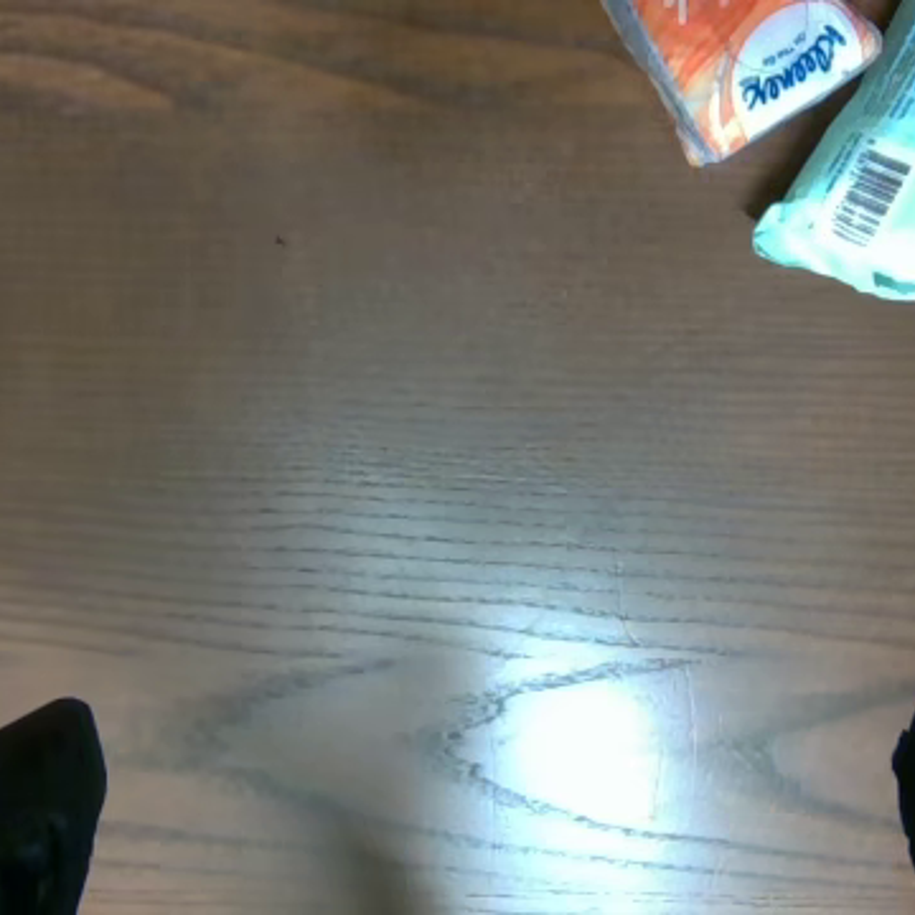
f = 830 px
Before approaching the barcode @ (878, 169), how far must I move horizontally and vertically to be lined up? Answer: 10.2 cm to the right and 4.6 cm up
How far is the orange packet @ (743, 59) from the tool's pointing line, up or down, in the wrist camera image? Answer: 7.2 cm up
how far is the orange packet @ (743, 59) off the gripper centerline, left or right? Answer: 6.4 cm to the right
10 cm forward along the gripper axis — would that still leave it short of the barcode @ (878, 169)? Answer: Yes
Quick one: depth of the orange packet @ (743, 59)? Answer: Approximately 20.7 cm
